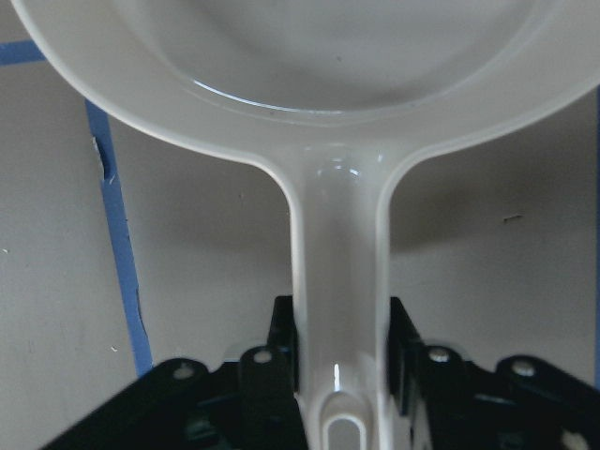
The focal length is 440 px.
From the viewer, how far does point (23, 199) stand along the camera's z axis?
222 mm

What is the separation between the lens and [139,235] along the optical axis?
224 mm

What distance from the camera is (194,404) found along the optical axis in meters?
0.099

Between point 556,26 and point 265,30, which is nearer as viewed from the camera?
point 556,26

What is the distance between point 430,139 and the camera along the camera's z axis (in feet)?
0.465

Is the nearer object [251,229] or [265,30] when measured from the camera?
[265,30]

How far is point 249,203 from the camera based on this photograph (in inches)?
8.62

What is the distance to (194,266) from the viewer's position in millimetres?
225

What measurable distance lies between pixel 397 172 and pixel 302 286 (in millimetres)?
48

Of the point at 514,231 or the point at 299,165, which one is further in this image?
the point at 514,231

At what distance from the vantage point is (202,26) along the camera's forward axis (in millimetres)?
181

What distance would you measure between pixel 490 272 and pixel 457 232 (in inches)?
1.07

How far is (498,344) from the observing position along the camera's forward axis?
227 millimetres

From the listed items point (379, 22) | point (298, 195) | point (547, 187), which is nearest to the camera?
point (298, 195)

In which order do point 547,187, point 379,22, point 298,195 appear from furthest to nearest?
point 547,187, point 379,22, point 298,195

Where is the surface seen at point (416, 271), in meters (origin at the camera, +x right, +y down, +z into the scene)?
(0.055, 0.024, 0.222)

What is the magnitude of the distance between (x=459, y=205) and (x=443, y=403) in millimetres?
139

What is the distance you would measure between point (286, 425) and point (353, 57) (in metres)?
0.147

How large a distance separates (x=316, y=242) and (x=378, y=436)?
0.217 feet

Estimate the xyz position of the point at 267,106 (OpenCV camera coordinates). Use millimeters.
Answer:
(-17, -50, 187)

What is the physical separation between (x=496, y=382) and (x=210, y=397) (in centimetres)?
6.8

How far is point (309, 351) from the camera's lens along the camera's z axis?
0.146 meters

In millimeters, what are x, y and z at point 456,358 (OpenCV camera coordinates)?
(37, 33, 108)
